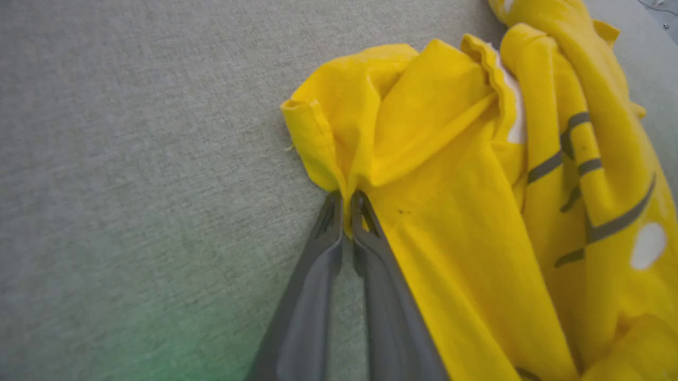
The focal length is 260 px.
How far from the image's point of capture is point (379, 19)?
0.143 m

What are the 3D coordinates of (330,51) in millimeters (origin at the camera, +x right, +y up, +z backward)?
(-3, 65, -130)

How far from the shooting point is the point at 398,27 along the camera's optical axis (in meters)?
0.145

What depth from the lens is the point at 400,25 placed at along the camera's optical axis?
0.480ft

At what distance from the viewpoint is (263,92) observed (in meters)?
0.114

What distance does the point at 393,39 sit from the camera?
141mm

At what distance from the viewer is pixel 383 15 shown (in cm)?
14.4

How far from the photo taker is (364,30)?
5.45 inches

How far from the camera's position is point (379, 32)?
14.1 centimetres

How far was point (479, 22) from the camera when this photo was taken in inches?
6.47
